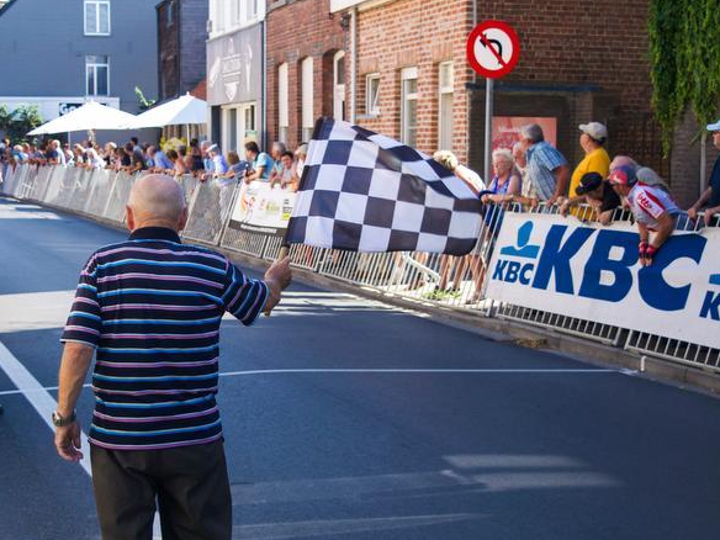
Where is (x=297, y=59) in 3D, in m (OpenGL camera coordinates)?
(-1.38, 4.64, -31.08)

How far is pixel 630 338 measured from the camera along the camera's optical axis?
39.7 feet

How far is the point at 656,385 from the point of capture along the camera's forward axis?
10994 mm

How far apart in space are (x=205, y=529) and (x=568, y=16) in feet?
60.4

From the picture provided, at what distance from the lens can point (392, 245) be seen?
6803 millimetres

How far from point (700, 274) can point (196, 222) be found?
14483mm

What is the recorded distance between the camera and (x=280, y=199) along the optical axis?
68.1 feet

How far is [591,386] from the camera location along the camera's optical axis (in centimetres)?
1078

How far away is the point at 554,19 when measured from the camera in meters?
22.0

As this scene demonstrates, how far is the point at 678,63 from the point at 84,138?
4687 centimetres

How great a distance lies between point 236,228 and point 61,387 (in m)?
18.1

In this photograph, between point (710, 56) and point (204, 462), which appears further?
point (710, 56)

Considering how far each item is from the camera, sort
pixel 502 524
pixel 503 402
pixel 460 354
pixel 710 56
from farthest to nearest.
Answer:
pixel 710 56, pixel 460 354, pixel 503 402, pixel 502 524

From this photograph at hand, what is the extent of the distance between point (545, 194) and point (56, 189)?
1015 inches

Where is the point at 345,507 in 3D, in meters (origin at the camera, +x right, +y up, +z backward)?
(-0.07, -1.18, -6.96)

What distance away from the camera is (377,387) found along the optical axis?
10322 millimetres

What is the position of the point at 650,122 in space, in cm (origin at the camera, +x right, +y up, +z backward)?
(457, 232, -2259)

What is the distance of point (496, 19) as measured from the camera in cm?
2156

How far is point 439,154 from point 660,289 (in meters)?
2.14

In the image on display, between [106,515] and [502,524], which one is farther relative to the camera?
[502,524]

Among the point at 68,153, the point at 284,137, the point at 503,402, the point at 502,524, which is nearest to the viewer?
the point at 502,524

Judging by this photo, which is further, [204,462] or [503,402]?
[503,402]

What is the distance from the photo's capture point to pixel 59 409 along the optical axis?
15.6 feet
